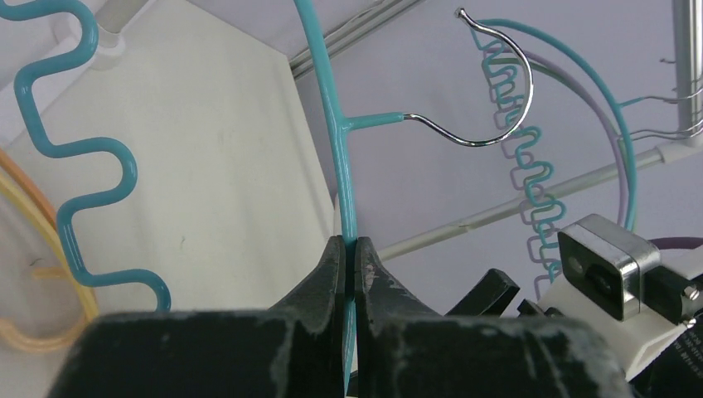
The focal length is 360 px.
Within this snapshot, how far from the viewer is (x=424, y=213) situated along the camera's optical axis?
714mm

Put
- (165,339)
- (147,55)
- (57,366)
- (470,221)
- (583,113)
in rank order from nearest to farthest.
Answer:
1. (165,339)
2. (57,366)
3. (147,55)
4. (470,221)
5. (583,113)

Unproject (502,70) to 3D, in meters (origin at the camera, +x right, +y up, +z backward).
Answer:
(0.257, 0.229, -0.630)

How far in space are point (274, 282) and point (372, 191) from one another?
318 mm

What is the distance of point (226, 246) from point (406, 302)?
0.429 m

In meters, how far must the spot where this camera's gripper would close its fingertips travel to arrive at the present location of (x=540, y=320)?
0.118

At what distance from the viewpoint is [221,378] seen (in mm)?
30

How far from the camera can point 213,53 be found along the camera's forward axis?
1.906 feet

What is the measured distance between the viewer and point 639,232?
1.807 ft

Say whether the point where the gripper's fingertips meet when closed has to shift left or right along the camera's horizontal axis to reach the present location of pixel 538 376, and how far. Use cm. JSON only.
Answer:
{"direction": "right", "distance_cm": 1.7}

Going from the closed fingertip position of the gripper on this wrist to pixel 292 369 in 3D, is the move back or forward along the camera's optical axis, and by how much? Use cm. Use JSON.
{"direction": "back", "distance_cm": 11.4}

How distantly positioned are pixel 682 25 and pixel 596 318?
0.322m

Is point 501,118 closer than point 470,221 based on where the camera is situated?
No

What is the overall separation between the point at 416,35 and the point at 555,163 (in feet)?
1.200

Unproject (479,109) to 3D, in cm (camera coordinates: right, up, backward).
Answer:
(22.9, 17.0, -66.8)

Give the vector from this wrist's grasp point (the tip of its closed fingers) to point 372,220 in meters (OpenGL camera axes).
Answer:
(0.035, -0.024, -0.614)

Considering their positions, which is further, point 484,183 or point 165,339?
point 484,183

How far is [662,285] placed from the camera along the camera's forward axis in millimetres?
162

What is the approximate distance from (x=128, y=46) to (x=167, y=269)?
0.283 m

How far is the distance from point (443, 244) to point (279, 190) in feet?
1.080

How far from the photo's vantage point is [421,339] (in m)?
0.032

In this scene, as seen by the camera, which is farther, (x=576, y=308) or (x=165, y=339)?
(x=576, y=308)

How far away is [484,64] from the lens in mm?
654

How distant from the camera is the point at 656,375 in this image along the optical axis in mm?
205

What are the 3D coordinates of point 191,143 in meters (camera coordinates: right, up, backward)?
(-0.222, 0.076, -0.477)

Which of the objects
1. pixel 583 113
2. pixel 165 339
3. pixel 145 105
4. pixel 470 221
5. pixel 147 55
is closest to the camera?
pixel 165 339

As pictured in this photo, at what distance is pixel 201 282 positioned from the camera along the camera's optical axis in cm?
41.7
